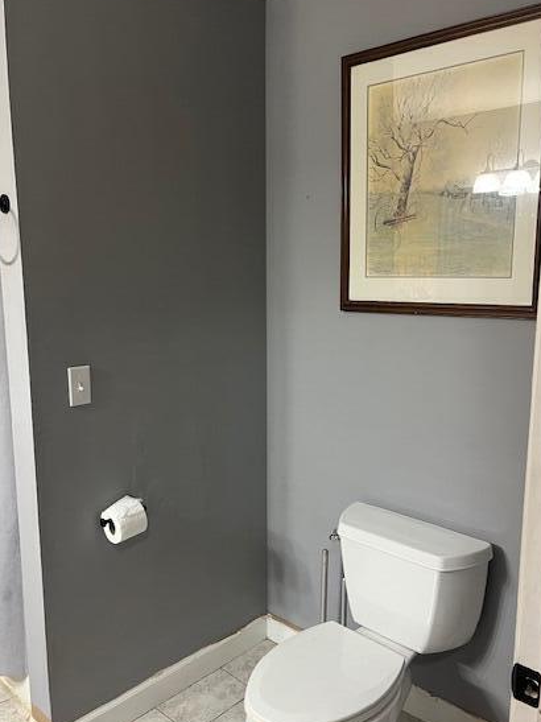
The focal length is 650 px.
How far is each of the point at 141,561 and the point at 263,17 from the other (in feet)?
6.20

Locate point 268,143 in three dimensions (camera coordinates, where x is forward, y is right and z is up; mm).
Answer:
(2323, -7, 772)

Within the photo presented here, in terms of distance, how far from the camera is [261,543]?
2531mm

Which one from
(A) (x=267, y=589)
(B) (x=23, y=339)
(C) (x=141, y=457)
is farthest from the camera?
(A) (x=267, y=589)

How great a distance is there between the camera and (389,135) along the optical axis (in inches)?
77.9

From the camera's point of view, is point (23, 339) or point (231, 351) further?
point (231, 351)

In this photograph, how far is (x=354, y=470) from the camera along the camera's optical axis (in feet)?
7.25

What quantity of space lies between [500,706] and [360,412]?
0.98 m

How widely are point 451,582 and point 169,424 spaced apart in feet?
3.27

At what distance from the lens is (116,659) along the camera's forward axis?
6.74ft

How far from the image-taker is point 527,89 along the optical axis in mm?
1692

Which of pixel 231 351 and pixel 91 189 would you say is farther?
pixel 231 351

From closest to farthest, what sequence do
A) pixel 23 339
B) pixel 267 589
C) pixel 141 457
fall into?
1. pixel 23 339
2. pixel 141 457
3. pixel 267 589

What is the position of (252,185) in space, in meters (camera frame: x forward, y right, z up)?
(2.31, -0.06, 0.62)

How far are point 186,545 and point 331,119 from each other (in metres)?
1.52

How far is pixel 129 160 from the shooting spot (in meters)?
1.94

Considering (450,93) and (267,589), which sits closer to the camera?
(450,93)

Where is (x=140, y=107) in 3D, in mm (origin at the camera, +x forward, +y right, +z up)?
(1950, -388, 755)

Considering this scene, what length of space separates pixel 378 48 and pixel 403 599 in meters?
1.63

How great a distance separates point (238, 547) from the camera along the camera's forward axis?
244cm

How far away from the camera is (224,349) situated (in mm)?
2284

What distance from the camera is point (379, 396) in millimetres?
2105

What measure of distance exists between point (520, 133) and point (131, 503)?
4.96 feet
